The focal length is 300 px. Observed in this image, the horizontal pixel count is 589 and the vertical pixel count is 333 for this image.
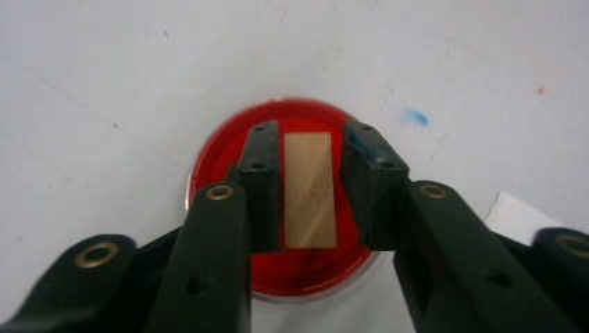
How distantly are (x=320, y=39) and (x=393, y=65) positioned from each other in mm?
38

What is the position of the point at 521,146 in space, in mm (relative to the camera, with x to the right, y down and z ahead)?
(100, -9, 132)

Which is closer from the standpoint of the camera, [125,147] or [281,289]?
[281,289]

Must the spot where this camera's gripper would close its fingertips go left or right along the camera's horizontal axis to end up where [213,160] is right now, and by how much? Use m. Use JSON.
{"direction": "left", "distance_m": 0.037}

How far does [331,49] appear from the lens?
148 millimetres

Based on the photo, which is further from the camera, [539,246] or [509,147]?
[509,147]

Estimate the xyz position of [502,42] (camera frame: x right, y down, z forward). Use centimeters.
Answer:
(10.2, -6.1, 14.7)

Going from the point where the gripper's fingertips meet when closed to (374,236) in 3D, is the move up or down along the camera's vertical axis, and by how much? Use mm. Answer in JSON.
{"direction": "down", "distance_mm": 24}

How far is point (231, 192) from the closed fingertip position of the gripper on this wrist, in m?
0.042

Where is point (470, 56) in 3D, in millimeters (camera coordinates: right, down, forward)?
(85, -54, 145)

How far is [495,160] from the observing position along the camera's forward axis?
0.131 m

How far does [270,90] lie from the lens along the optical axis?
0.143m

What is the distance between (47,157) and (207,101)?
0.252ft

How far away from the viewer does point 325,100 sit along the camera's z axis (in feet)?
0.461

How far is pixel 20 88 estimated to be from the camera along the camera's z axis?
147mm

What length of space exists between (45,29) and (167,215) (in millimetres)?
123

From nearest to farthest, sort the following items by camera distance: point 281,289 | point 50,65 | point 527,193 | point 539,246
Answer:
point 539,246 < point 281,289 < point 527,193 < point 50,65

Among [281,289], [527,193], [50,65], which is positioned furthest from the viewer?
[50,65]

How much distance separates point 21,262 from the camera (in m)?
0.124

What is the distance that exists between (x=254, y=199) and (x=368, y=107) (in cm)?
8.7

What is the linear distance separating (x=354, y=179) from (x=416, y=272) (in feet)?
0.102

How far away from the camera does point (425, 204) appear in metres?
0.070

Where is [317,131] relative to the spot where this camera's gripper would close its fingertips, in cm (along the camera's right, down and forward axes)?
(0.5, -1.0, 1.6)

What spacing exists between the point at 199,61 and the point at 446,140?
0.122m

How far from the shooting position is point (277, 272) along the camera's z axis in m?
0.108

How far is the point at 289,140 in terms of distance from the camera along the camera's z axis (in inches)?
3.75
